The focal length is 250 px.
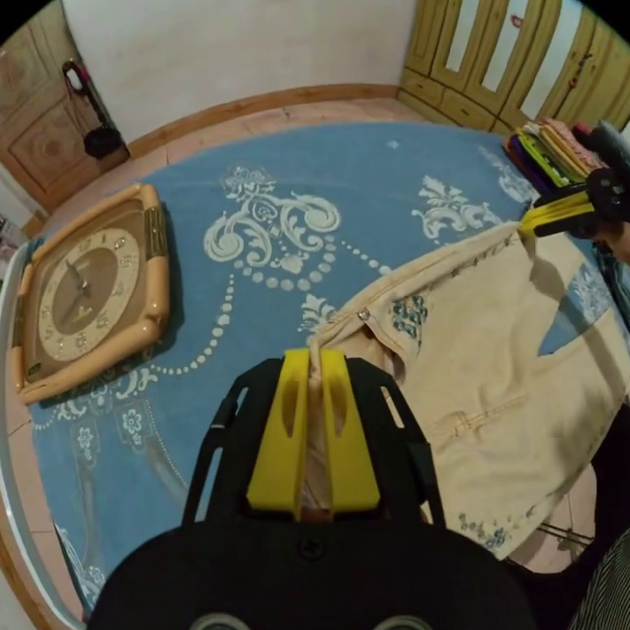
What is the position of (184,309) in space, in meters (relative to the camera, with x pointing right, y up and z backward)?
(-0.226, 0.016, -0.403)

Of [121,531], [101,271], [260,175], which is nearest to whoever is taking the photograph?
[121,531]

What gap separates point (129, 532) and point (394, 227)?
0.758 metres

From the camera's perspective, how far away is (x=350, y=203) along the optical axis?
0.508 m

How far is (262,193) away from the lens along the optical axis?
514 mm

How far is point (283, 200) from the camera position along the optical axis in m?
0.506

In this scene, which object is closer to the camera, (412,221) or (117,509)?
(117,509)

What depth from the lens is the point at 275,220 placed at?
0.483 meters

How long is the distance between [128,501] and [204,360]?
283mm

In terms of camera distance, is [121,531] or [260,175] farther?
[260,175]

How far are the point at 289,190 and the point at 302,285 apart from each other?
244 millimetres

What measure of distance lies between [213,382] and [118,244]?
37.2 cm

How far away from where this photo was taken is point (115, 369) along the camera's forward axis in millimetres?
353

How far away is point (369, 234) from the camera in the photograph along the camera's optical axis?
0.476m

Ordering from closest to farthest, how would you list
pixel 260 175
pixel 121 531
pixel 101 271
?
1. pixel 121 531
2. pixel 101 271
3. pixel 260 175

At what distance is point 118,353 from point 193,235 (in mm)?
276

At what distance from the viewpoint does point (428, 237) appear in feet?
1.590

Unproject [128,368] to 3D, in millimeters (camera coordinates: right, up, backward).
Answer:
(-325, -79, -355)

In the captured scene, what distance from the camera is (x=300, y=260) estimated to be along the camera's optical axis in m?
0.447

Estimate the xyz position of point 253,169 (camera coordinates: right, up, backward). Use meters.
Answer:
(-0.143, 0.355, -0.548)

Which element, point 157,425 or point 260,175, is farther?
point 260,175

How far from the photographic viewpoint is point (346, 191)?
522 millimetres

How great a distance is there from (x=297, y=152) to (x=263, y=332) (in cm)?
48.6
